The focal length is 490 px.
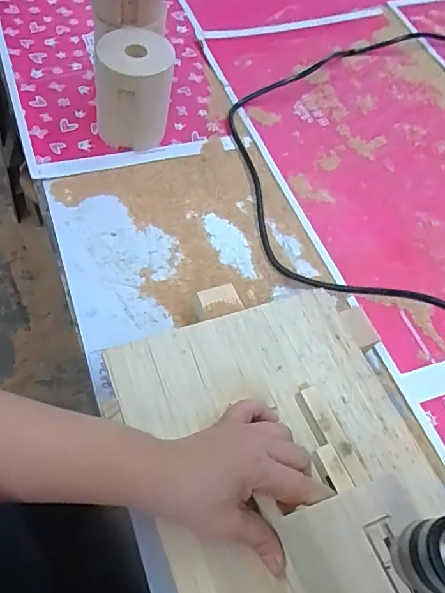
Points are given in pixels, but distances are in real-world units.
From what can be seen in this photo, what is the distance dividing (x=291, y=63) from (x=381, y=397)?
1.571ft

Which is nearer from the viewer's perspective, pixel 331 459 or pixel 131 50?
pixel 331 459

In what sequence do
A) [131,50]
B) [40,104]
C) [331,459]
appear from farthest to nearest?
[40,104]
[131,50]
[331,459]

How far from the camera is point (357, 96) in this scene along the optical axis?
674 millimetres

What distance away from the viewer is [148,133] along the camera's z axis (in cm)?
54.5

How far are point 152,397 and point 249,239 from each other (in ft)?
0.70

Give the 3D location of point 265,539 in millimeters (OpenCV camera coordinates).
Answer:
(26, 157, 324)

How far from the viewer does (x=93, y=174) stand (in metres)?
0.52

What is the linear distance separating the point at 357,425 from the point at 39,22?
2.128ft

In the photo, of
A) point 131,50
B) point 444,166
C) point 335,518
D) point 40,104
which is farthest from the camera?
point 444,166

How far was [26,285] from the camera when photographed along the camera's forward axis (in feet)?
3.94

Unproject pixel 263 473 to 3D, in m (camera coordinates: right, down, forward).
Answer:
(0.024, 0.108, 0.306)

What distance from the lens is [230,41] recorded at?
0.70 metres

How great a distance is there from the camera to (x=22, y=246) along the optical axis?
1234mm

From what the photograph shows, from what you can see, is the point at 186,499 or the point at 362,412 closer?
the point at 186,499

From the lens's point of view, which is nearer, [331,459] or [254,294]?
[331,459]

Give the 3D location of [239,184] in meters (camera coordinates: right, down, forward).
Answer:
(0.017, -0.125, 0.553)

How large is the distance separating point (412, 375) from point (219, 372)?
18.8cm

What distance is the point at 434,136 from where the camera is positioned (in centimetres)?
65.6

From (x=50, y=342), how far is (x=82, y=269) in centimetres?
73.2

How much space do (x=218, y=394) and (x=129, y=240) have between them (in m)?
0.19

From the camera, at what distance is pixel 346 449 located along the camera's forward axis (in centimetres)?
38.3

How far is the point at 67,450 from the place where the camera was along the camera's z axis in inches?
11.42
